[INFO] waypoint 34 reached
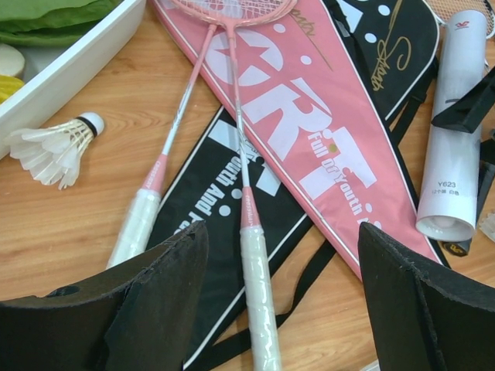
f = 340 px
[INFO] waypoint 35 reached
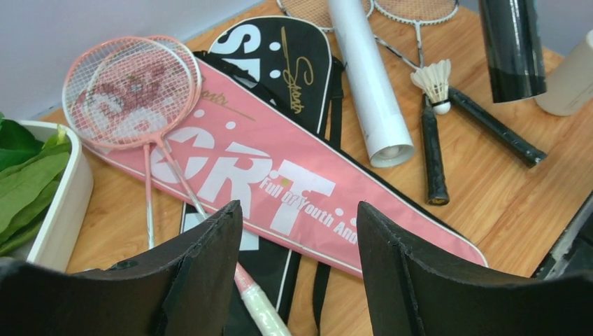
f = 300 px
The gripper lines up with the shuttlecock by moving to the right.
